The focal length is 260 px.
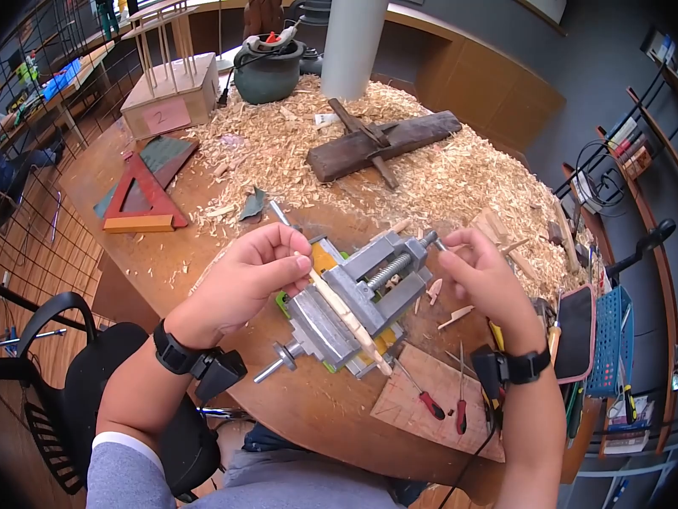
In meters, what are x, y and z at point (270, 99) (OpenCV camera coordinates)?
(-0.146, -0.333, 0.476)

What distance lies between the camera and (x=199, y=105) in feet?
1.371

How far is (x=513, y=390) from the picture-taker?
230 millimetres

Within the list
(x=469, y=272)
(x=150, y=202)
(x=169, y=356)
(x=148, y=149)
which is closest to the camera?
(x=169, y=356)

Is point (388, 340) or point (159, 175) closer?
point (388, 340)

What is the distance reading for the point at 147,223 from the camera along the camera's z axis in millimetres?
355

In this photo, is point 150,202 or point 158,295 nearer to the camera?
point 158,295

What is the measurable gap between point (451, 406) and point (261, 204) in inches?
16.98

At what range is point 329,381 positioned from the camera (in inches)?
12.83

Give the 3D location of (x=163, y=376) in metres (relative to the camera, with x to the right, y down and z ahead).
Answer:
(-0.188, 0.131, 0.212)

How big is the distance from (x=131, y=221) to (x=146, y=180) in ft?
0.288

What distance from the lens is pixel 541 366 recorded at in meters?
0.202

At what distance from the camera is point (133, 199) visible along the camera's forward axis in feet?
1.239

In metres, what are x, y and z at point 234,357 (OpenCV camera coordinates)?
(-0.105, 0.103, 0.233)

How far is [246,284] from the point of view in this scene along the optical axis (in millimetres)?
205

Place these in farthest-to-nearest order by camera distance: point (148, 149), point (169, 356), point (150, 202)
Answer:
point (148, 149), point (150, 202), point (169, 356)

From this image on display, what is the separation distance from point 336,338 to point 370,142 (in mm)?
360

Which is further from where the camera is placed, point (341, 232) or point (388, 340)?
point (341, 232)

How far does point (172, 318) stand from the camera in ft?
0.669

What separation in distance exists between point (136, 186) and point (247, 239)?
366 millimetres

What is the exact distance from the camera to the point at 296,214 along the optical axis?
418 mm

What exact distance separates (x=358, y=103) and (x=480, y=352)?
53.4 cm

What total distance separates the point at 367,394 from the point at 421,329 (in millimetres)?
126
